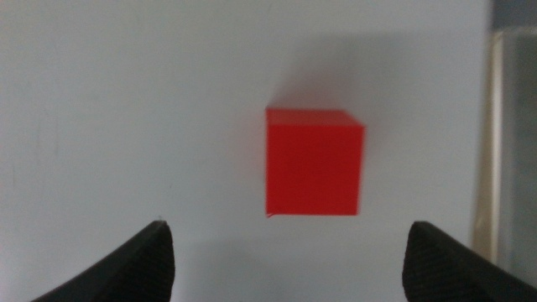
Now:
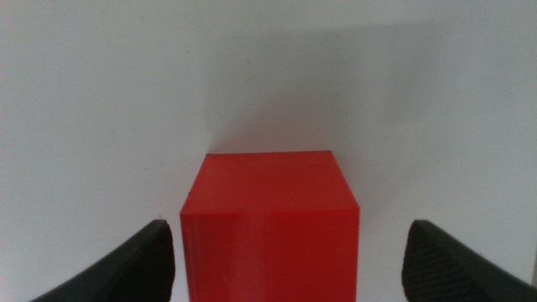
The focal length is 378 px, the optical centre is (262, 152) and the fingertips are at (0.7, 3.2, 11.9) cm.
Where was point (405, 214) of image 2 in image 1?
[393, 150]
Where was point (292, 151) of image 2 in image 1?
[319, 108]
